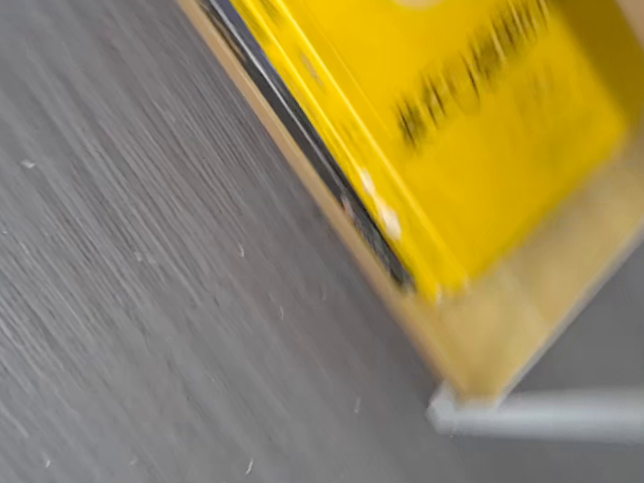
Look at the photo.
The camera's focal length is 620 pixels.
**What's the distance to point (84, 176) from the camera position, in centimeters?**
27.7

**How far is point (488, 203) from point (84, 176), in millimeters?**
172

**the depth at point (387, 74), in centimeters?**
23.0

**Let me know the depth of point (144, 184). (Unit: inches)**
11.2

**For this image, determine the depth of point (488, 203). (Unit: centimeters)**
23.3

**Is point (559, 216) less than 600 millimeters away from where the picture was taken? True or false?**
true

